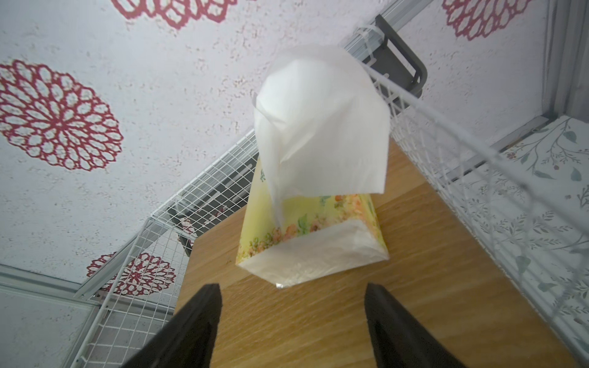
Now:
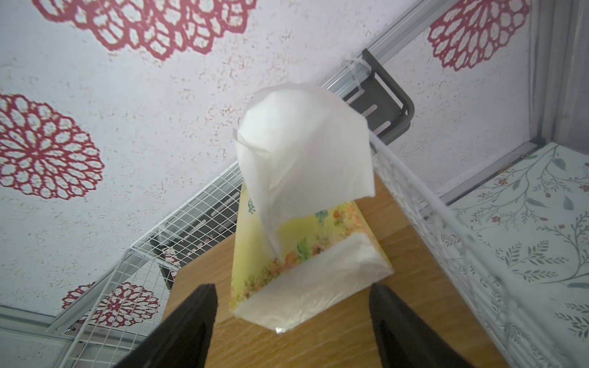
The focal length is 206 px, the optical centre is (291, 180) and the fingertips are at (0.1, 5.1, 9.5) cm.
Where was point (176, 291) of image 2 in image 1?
[194, 258]
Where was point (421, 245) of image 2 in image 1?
[436, 199]
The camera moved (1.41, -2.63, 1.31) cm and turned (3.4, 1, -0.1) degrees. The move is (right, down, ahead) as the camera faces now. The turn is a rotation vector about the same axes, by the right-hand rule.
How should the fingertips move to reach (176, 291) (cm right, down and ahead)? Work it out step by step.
Same point in image 1: (194, 258)
Lens distortion: small, but non-square pixels can throw off triangulation
Depth by eye ≈ 27.1 cm
Right of the camera ≈ -15.2 cm
Down from the camera ≈ 13.7 cm
From the fingertips = (right, down, depth) - fingertips = (-15.2, 13.7, 27.1) - (0.1, 5.1, 9.5) = (-15.3, 8.6, 17.6) cm
Would the fingertips close on that exact spot? no
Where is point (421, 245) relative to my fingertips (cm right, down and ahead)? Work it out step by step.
Same point in image 1: (436, 199)
Lens distortion: small, but non-square pixels can throw off triangulation
Depth by eye ≈ 12.6 cm
Right of the camera ≈ 7.9 cm
Down from the camera ≈ 3.7 cm
From the fingertips = (right, down, depth) - fingertips = (7.9, 3.7, 12.6) - (0.1, 5.1, 9.5) = (7.8, -1.4, 3.1) cm
Would the fingertips close on that exact spot? no
